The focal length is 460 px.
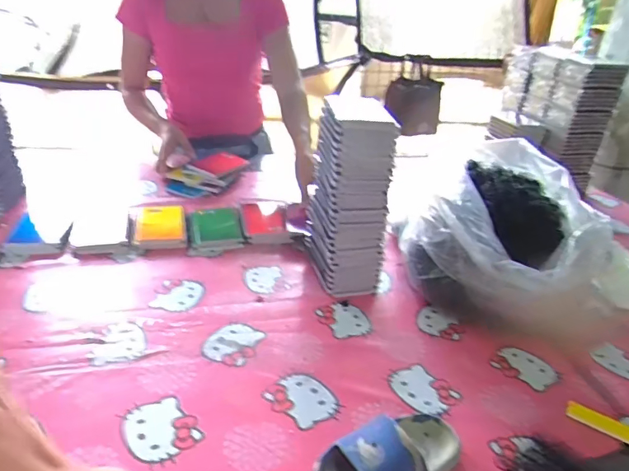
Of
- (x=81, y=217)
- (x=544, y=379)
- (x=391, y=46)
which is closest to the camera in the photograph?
(x=544, y=379)

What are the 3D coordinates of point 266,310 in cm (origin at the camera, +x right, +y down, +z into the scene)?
(-7.3, 11.6, 70.7)

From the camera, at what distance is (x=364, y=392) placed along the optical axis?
58.5 centimetres

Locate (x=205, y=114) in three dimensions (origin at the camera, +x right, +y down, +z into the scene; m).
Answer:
(-0.316, -0.351, 1.339)

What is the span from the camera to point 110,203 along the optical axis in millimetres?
1673

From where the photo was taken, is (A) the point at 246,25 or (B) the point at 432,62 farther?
(B) the point at 432,62

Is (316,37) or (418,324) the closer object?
(418,324)

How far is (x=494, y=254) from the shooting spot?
2.049ft

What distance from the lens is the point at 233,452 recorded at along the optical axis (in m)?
0.49

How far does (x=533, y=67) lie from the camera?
1320mm

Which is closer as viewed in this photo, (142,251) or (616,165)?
(142,251)

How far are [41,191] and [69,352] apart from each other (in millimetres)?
1232

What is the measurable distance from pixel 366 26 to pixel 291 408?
5.597 ft

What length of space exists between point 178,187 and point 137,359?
565 millimetres

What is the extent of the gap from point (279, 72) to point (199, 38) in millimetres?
276

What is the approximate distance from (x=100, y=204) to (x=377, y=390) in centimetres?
141.2

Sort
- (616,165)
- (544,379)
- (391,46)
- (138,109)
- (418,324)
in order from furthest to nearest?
(616,165) → (391,46) → (138,109) → (418,324) → (544,379)

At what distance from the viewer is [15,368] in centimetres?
55.7

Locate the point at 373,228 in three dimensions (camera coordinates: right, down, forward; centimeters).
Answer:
(9.2, -1.1, 72.4)

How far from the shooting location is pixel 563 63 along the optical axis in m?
1.21

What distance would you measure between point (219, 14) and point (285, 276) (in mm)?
800

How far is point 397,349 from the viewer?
2.161 ft

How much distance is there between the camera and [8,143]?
0.91 m
